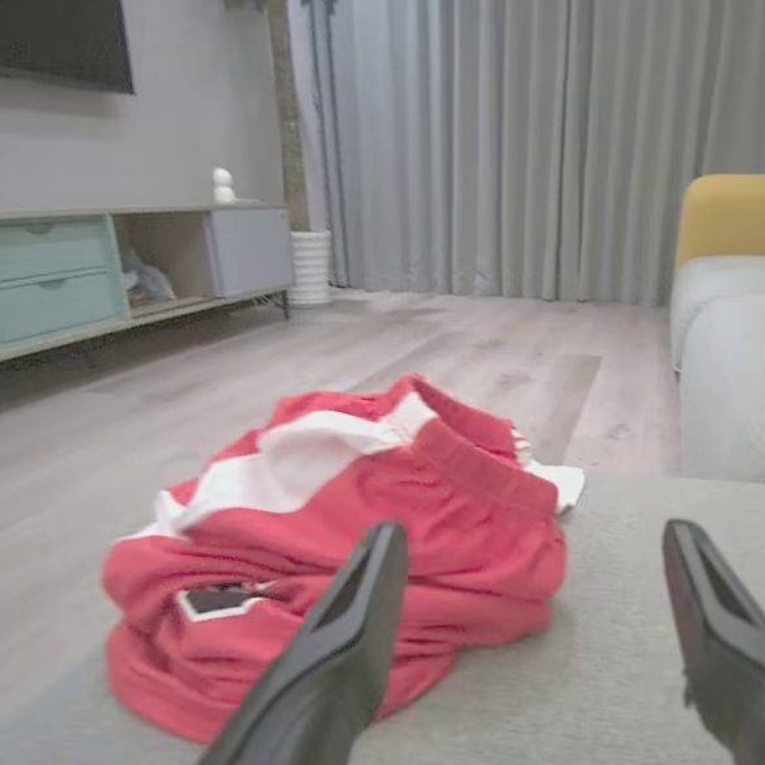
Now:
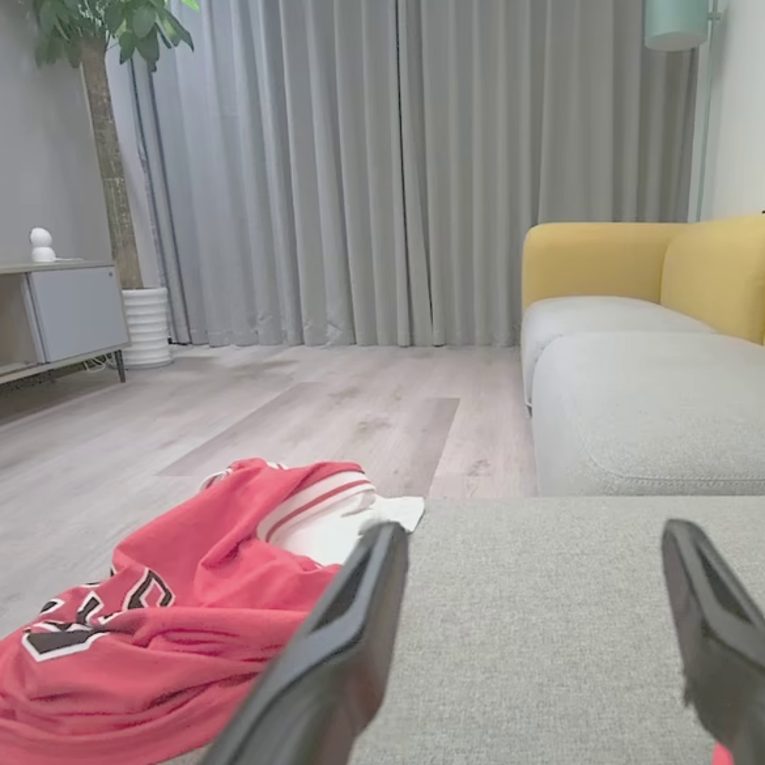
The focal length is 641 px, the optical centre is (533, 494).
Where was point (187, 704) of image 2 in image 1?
hidden
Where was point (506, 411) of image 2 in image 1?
[650, 374]
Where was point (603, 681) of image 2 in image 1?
out of view
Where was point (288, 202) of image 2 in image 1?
[448, 148]
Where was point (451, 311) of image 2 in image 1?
[600, 266]
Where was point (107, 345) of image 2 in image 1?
[275, 284]
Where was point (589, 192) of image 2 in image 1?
[761, 142]
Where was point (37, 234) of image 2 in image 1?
[219, 174]
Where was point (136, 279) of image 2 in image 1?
[304, 221]
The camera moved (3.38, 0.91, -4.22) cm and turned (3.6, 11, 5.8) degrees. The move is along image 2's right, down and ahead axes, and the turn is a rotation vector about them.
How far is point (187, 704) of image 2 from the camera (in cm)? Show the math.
Match in image 1: hidden, so can't triangulate
Depth by eye ≈ 26.3 cm
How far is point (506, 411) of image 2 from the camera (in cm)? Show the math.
Match in image 1: (650, 374)
Lens distortion: small
Without the rotation = (650, 374) rotated by (-3.6, -11, -5.8) degrees = (515, 412)
Parallax in x = 515 - 506 = 9 px, too small to triangulate
Depth by eye ≈ 234.2 cm
